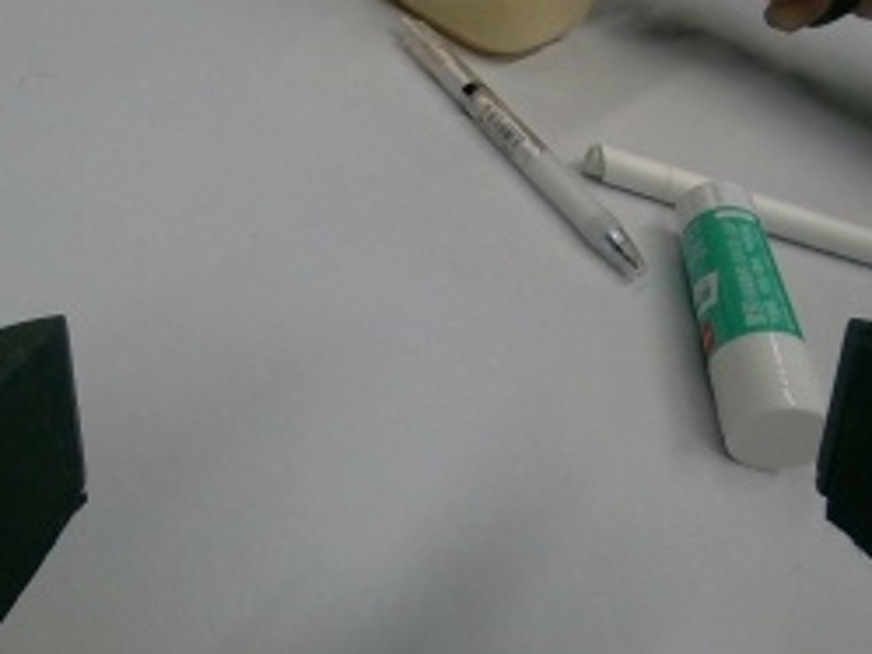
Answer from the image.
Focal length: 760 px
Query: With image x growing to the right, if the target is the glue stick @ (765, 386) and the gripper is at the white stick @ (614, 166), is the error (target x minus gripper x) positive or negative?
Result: positive
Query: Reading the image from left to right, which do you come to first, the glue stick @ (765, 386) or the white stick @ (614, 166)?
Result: the white stick
